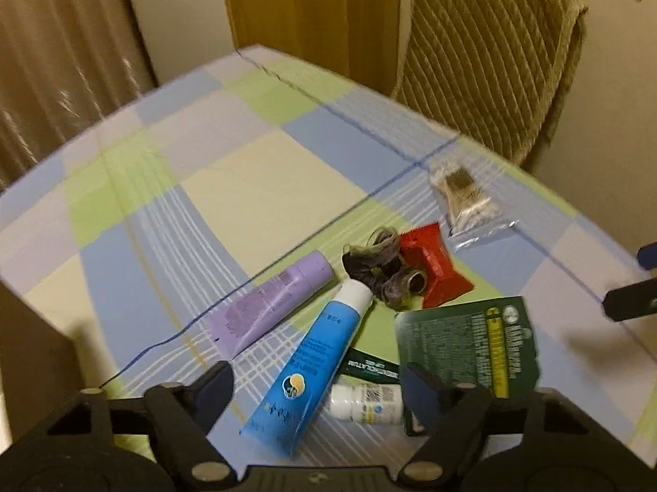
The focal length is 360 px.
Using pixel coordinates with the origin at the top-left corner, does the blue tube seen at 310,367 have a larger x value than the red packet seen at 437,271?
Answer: no
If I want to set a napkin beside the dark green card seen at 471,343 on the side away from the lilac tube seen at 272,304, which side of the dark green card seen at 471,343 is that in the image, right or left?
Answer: right
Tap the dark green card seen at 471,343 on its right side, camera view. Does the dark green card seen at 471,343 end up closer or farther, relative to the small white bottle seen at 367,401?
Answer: closer
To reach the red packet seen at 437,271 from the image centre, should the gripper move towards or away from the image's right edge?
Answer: towards
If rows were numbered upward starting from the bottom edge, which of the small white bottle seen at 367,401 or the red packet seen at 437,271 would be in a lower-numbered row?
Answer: the small white bottle
